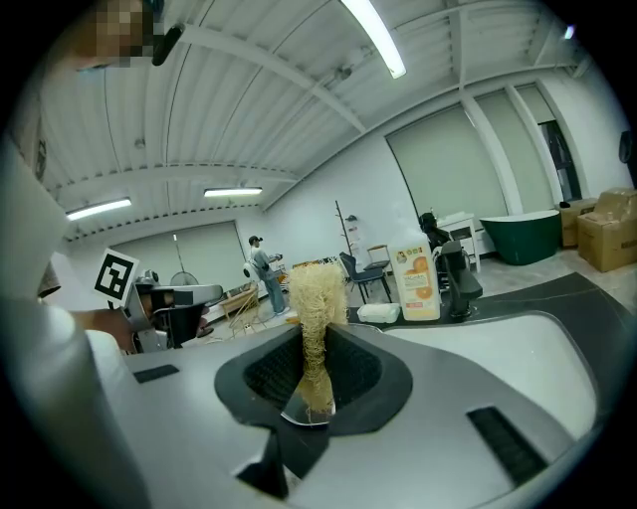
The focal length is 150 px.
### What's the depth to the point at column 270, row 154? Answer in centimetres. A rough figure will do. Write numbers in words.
two hundred fifty-three centimetres

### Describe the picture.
A wide fisheye view shows a gripper with a bristly tan brush in a white room, with a bottle, chairs, a green tub, cardboard boxes and a person in the background.

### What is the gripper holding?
A bristly tan brush

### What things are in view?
Brush, bottle, chairs, green tub, cardboard boxes, person

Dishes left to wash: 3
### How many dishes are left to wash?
3 dishes

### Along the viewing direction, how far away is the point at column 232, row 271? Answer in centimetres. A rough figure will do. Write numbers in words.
four hundred ten centimetres

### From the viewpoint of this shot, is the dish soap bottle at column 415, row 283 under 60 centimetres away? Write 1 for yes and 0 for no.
1

